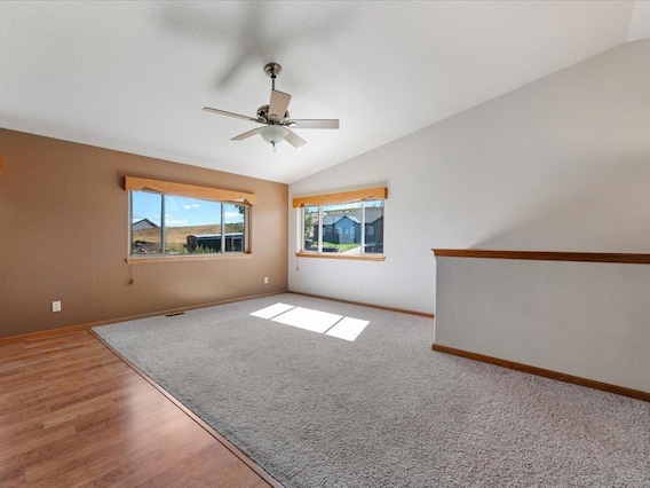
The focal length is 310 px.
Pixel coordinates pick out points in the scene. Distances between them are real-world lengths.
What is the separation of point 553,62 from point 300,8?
280cm

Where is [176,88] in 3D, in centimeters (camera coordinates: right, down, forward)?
(-147, -155, 308)

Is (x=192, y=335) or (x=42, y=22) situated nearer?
(x=42, y=22)

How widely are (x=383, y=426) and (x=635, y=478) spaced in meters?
1.19

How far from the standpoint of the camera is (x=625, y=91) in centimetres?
307

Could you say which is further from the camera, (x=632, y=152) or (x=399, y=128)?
(x=399, y=128)

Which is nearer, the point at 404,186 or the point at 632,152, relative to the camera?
the point at 632,152

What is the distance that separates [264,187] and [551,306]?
16.0 ft

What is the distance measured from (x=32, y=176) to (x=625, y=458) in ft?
18.4

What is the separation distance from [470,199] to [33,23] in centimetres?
447

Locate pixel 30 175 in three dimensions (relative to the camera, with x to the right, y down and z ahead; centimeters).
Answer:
(-334, -77, 353)

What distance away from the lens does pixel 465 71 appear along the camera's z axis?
3208mm

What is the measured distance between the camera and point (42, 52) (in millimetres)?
2451

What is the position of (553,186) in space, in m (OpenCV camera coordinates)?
(2.59, -0.65, 3.42)

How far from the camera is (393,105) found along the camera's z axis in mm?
3756

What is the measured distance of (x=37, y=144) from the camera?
357 centimetres

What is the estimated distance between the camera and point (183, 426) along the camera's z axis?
1.86 metres

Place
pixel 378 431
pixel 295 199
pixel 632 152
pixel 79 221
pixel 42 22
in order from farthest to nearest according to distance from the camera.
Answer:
pixel 295 199, pixel 79 221, pixel 632 152, pixel 42 22, pixel 378 431

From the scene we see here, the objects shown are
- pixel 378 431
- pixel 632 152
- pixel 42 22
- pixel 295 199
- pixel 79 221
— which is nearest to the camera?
pixel 378 431

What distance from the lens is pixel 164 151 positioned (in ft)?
14.7

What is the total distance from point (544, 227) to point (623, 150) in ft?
3.29

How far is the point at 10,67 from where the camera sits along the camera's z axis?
2582mm

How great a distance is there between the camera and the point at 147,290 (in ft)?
14.7
